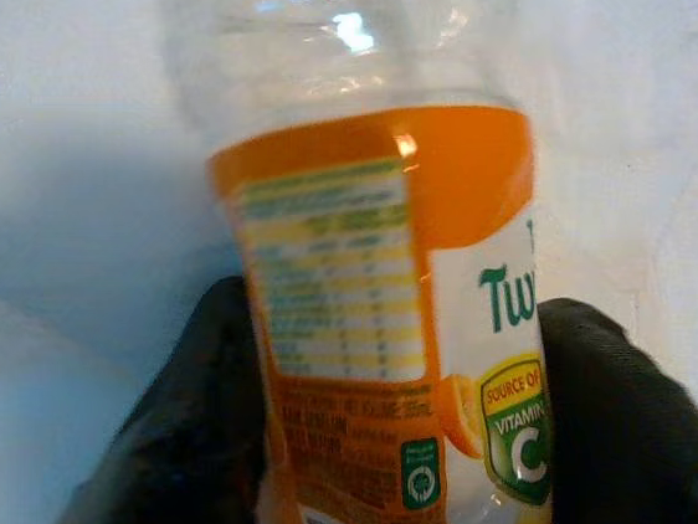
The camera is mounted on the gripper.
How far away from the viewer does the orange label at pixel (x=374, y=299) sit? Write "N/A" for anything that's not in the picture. Approx. 6.1cm.
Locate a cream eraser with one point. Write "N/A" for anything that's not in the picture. N/A
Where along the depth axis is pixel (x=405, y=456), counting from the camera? Approx. 6.2cm.
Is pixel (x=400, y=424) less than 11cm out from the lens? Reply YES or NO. YES.
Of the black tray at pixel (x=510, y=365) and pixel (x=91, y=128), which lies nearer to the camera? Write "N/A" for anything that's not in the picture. N/A
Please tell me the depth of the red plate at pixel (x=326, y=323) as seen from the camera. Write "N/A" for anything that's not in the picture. N/A
